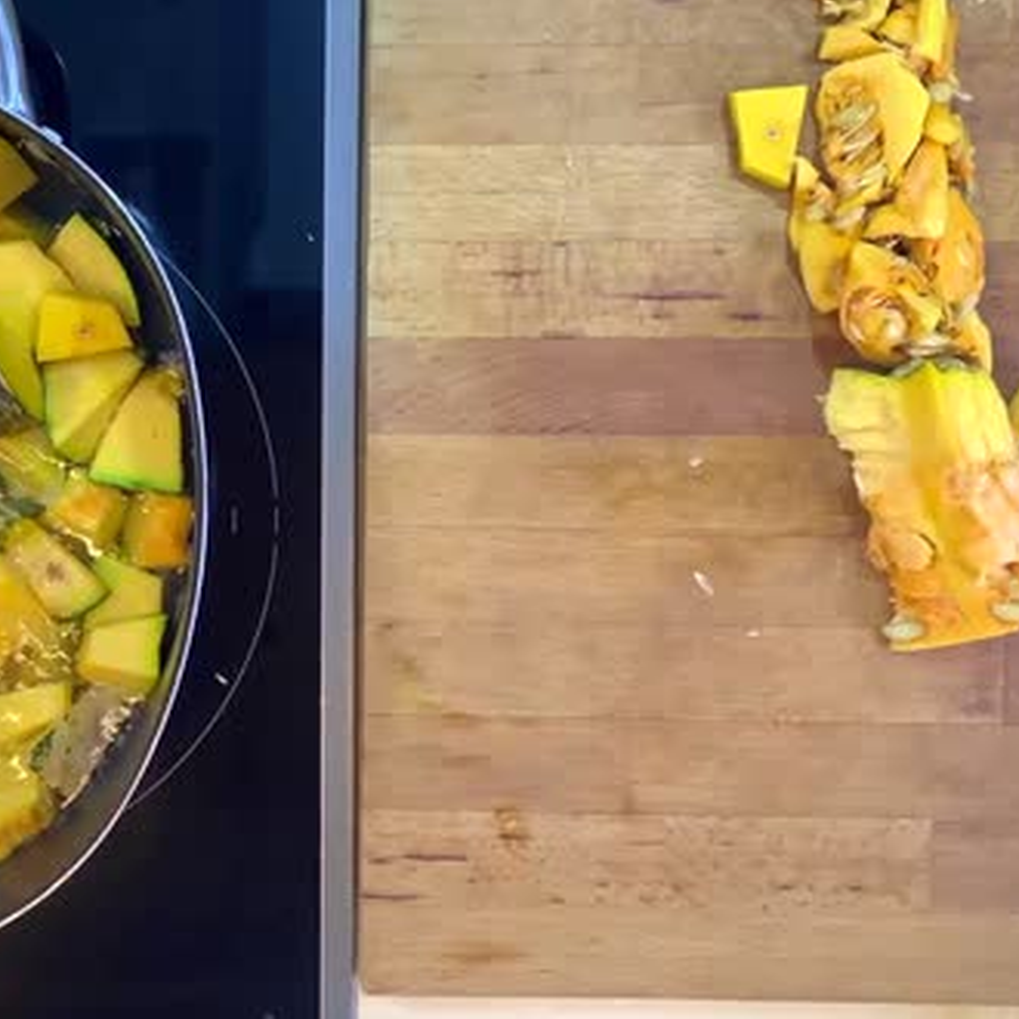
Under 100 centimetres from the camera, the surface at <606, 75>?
Yep
